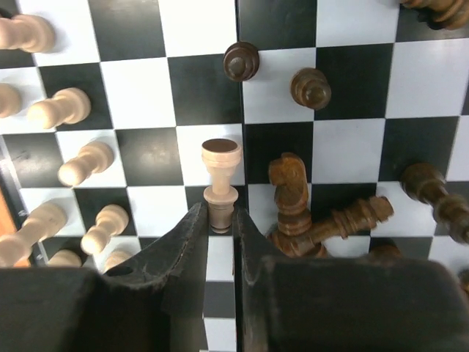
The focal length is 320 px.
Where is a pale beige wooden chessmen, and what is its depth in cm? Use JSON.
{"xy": [47, 219], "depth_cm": 16.9}
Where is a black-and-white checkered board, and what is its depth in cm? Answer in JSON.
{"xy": [440, 89], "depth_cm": 13.3}
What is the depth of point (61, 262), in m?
0.18
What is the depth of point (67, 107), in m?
0.14
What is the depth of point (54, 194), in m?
0.17
